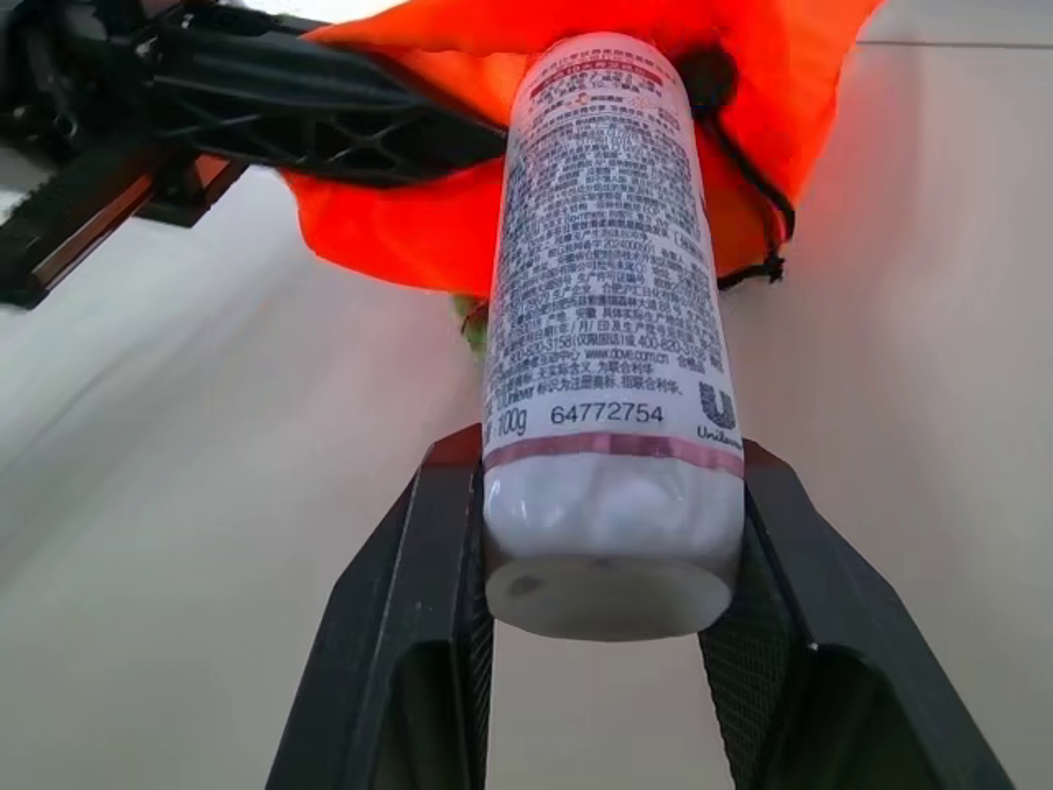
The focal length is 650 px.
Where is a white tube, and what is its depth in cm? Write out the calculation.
Pixel: (609, 313)
Edge pixels: (488, 340), (723, 334)
Apparent size = √((723 − 488)² + (340 − 334)²) = 235 px
Real size ≈ 2.9 cm
Depth = focal length × real size / apparent size = 650 × 2.9 / 235 = 8.0 cm
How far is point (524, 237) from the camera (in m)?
0.088
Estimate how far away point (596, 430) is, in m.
0.065
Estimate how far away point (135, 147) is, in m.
0.132
